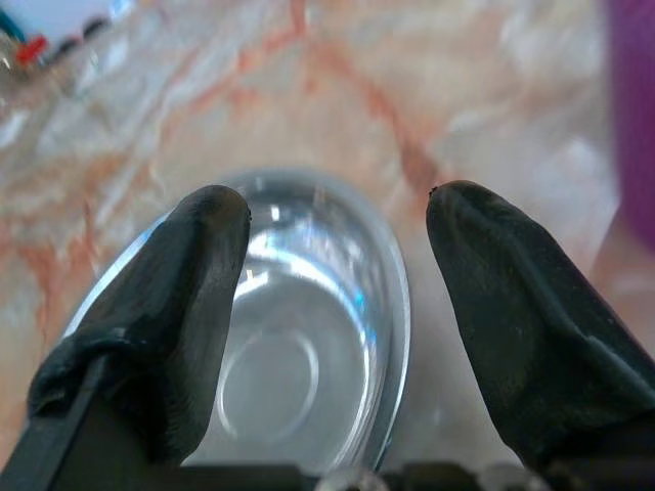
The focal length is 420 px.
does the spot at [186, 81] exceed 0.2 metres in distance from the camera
Yes.
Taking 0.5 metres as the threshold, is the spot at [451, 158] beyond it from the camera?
No.
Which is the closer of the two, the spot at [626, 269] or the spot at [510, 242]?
The spot at [510, 242].
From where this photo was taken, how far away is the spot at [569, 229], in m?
Roughly 0.143 metres.
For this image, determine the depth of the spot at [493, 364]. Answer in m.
Roughly 0.070 metres.
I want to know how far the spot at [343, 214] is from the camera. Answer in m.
Roughly 0.159 metres.
